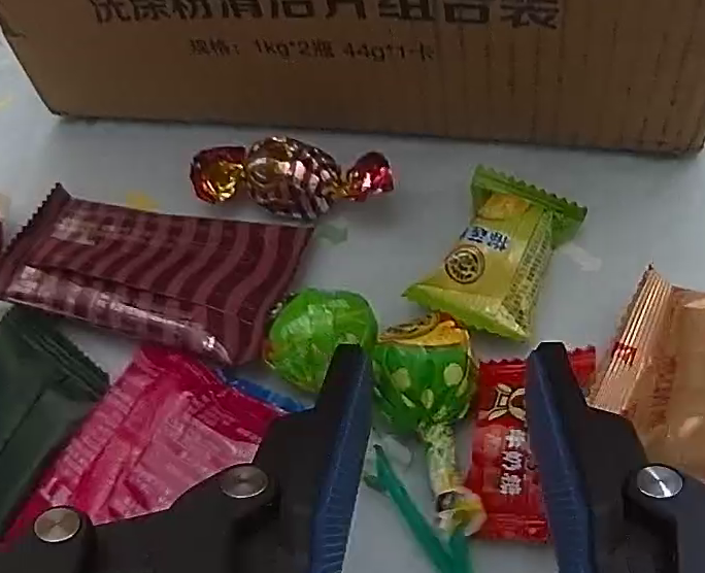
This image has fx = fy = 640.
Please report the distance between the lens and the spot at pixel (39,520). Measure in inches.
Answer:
2.9 in
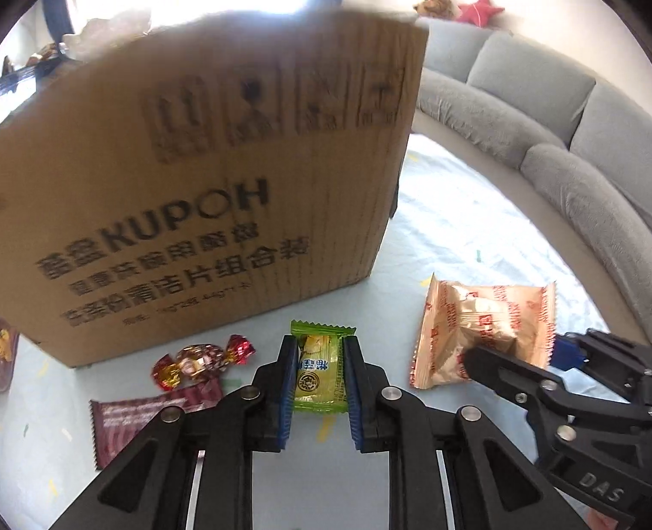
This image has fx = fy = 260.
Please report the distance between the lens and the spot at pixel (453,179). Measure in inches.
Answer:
10.3 in
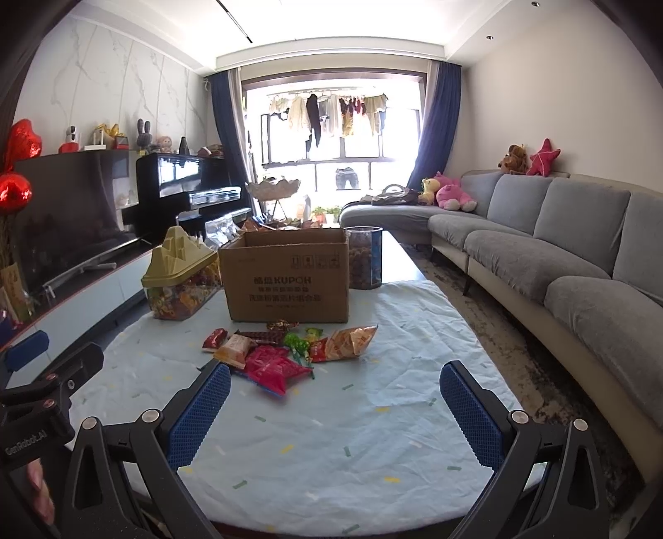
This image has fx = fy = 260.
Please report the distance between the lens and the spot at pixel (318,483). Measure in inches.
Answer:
7.2 in
